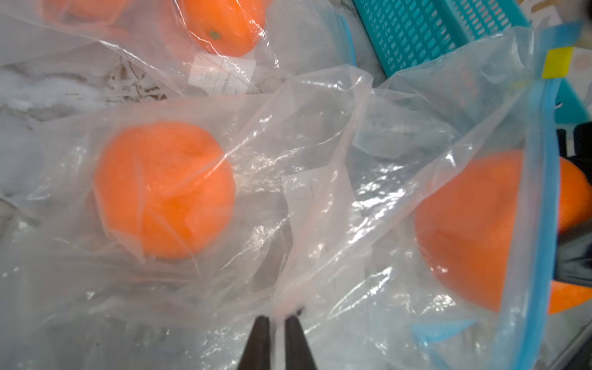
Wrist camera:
### Estimate the camera's range to the surface at (x=345, y=28). Tell me briefly.
From where the picture was taken, the surface at (x=345, y=28) is about 34.6cm away.

### What's the camera's distance to the surface at (x=277, y=300)? Tell me briefly.
The surface at (x=277, y=300) has a depth from the camera of 9.7cm.

### What distance separates the surface at (x=293, y=322) from the camera? Tell me briefly.
Looking through the camera, the surface at (x=293, y=322) is about 8.6cm away.

### Estimate the camera's range to the surface at (x=42, y=52). Tell me briefly.
The camera is separated from the surface at (x=42, y=52) by 15.5cm.

### What's the depth of the surface at (x=203, y=186) in this frame? Tell me briefly.
The surface at (x=203, y=186) appears at a camera distance of 13.8cm.

### How far is the surface at (x=99, y=198) from where the picture was taken? Tell me briefly.
In this image, the depth of the surface at (x=99, y=198) is roughly 12.4cm.

### What is the depth value of the surface at (x=30, y=367)? Tell me briefly.
Looking through the camera, the surface at (x=30, y=367) is about 10.9cm away.

